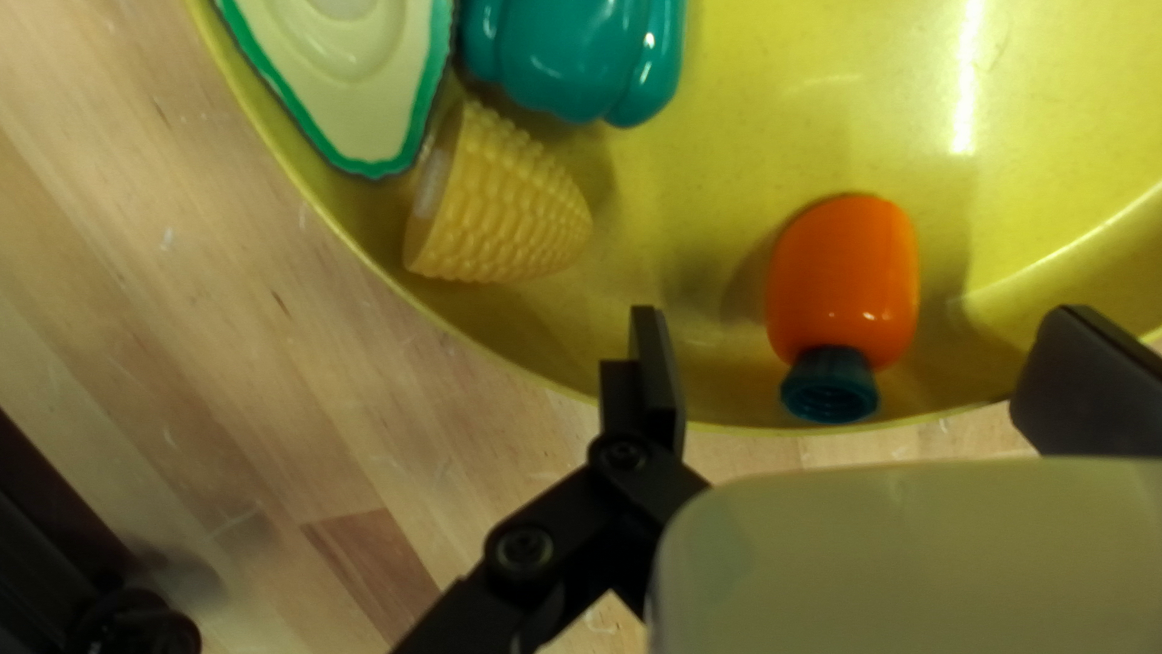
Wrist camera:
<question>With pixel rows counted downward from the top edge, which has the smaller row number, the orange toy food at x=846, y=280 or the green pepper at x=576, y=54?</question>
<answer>the green pepper</answer>
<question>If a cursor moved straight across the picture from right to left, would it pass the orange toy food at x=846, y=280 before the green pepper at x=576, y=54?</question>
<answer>yes</answer>
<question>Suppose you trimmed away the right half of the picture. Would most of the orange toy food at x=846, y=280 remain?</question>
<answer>no</answer>
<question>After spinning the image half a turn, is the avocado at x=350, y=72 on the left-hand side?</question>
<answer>no</answer>
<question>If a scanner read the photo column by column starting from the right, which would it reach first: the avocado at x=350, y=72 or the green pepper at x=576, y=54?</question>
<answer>the green pepper</answer>
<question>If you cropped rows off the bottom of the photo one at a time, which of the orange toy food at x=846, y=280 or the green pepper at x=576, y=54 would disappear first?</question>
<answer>the orange toy food</answer>
